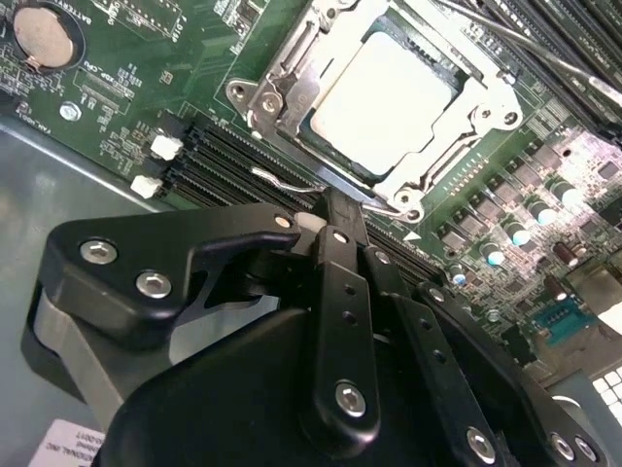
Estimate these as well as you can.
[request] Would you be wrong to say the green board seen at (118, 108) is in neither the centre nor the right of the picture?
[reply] no
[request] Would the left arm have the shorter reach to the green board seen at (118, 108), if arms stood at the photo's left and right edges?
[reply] yes
